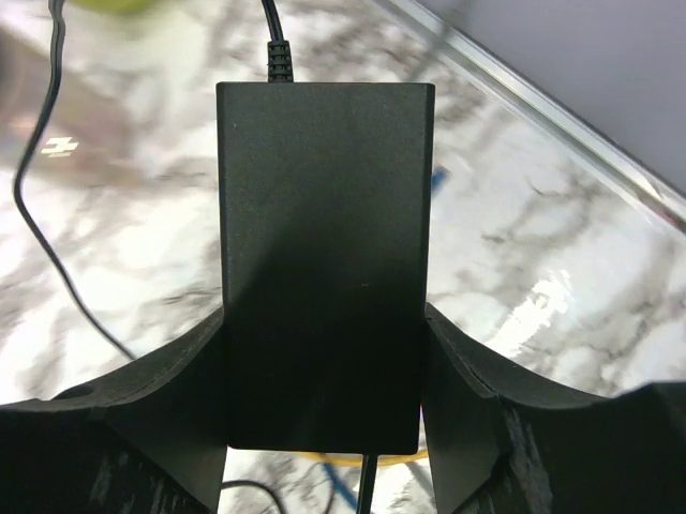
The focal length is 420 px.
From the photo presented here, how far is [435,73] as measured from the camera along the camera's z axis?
335 millimetres

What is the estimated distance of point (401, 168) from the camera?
11.5cm

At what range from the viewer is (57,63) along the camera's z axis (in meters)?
0.37

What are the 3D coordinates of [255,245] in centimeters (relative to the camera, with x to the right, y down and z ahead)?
(-2.6, -0.4, 12.0)

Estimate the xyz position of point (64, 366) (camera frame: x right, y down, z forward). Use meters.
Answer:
(-0.233, 0.089, 0.344)

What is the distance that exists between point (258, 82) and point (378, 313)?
7.2cm

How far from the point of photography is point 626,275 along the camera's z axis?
31.0 centimetres

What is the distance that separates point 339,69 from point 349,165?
0.26m

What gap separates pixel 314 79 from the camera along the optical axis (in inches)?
13.55

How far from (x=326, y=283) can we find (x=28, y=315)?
352mm

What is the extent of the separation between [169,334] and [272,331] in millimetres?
251

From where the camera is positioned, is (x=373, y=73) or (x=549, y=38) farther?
(x=373, y=73)

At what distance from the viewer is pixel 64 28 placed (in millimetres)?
369

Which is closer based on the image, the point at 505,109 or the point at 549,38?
the point at 549,38

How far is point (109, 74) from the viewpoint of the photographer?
1.185 feet

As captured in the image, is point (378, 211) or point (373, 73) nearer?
point (378, 211)

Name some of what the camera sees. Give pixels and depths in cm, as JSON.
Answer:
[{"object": "power brick", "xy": [321, 257], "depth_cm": 11.9}]

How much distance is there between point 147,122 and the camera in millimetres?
355
